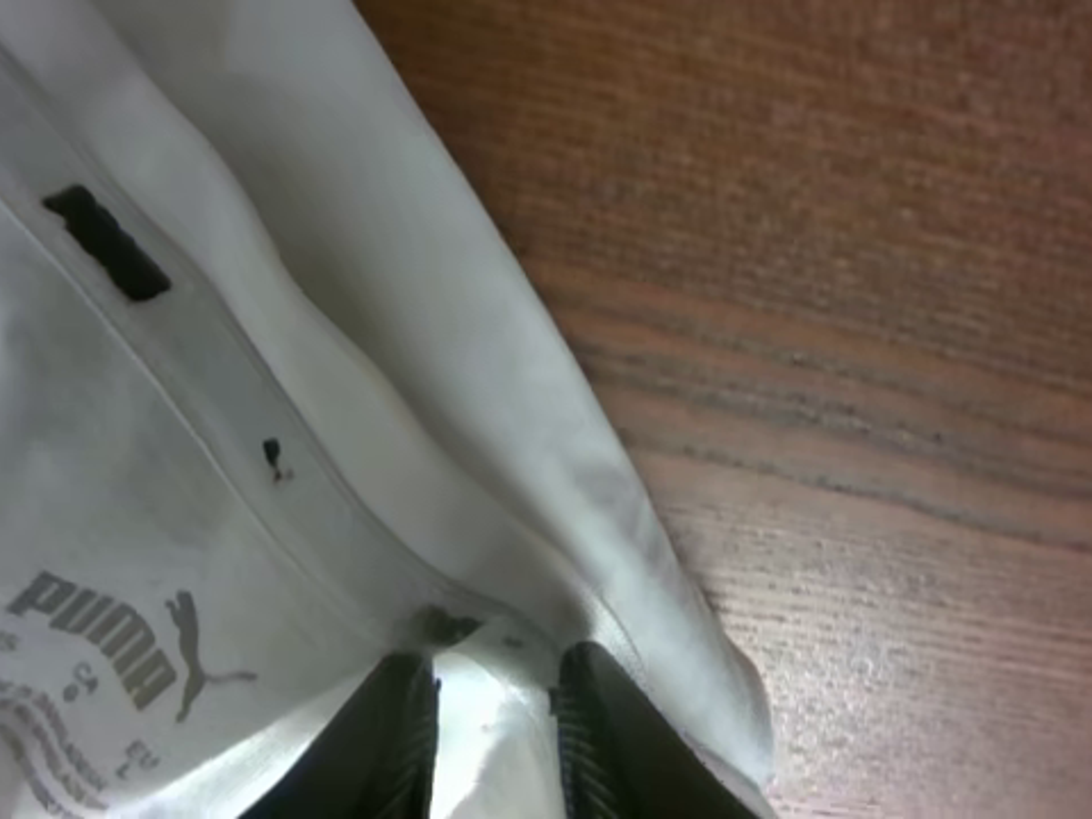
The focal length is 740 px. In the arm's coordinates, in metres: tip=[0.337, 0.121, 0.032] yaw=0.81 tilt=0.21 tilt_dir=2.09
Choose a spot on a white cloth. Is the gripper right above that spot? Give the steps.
White cloth: at (96, 613)
Where the gripper would land: (485, 583)
Error right in the picture ≈ -0.062 m
Error up in the picture ≈ -0.004 m
Picture right, in the arm's axes = (cos(yaw), sin(yaw)) = (cos(0.81), sin(0.81)) = (0.689, 0.724)
Picture up, in the arm's axes = (-sin(yaw), cos(yaw)) = (-0.724, 0.689)
Move = error right × picture right + error up × picture up = -0.062 × (0.689, 0.724) + (-0.004) × (-0.724, 0.689) = (-0.040, -0.048) m
Target = tip + move = (0.337, 0.121) + (-0.040, -0.048) = (0.297, 0.073) m
Length of the move = √((-0.040)² + (-0.048)²) = 0.062 m
Lined up (within 0.02 m)? 0.062 ≥ 0.02, so no
